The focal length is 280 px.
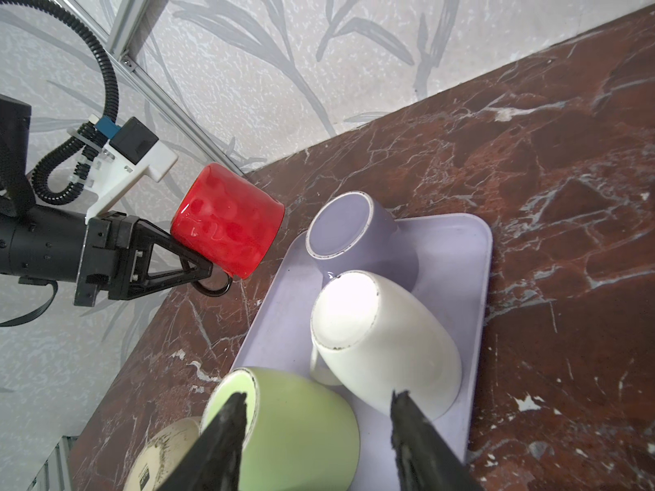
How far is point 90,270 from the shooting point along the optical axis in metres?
0.201

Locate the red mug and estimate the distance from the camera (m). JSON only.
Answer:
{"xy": [228, 221], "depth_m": 0.252}

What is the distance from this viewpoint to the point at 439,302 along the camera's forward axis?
0.825 feet

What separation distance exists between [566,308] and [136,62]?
2.992 feet

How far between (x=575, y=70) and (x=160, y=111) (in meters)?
0.840

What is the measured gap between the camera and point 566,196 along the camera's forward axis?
0.798ft

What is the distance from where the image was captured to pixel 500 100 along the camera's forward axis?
0.353m

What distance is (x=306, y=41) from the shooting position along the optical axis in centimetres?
49.2

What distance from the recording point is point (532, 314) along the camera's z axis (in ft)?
0.687

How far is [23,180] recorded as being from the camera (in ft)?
0.644

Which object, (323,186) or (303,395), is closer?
(303,395)

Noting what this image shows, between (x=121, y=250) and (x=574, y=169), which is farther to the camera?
(x=574, y=169)

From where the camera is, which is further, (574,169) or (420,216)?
(420,216)

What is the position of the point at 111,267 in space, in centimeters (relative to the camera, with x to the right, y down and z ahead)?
(-17.1, 1.6, 21.1)

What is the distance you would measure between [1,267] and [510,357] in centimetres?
38.0

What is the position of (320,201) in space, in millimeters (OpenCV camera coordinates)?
(-14, -71, 475)

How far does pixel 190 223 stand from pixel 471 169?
301 millimetres

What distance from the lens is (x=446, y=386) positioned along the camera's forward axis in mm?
193
